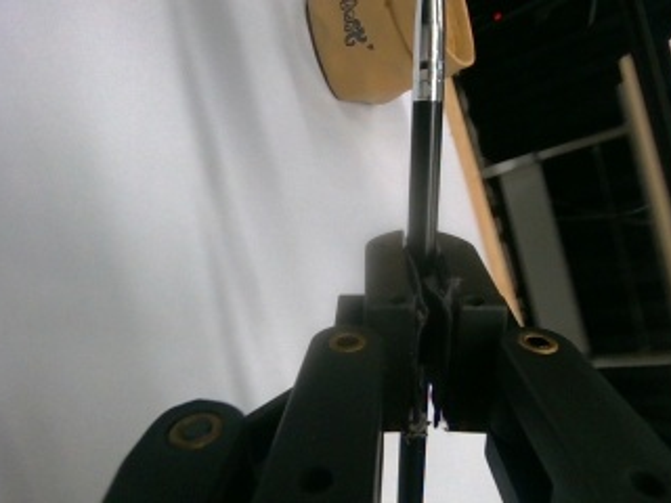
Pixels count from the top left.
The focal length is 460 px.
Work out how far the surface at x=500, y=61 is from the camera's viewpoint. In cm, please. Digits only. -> 202.0
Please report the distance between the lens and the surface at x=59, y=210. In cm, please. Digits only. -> 15.3
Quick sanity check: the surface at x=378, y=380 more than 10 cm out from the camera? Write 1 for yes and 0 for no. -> 0
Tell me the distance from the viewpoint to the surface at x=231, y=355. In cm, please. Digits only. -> 19.0
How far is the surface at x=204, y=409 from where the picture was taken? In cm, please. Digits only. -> 6.2
